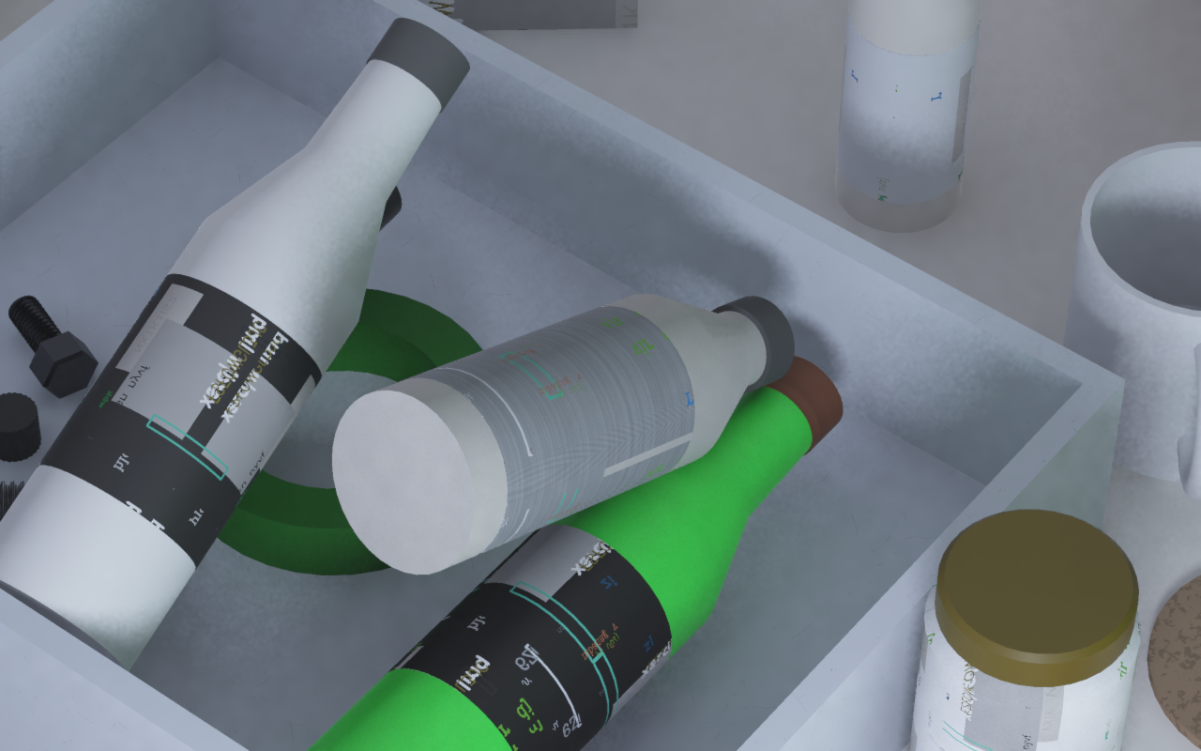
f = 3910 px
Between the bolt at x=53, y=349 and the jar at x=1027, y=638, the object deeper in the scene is the bolt.
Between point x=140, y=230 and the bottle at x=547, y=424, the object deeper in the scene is point x=140, y=230.
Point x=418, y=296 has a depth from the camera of 1.40 m.
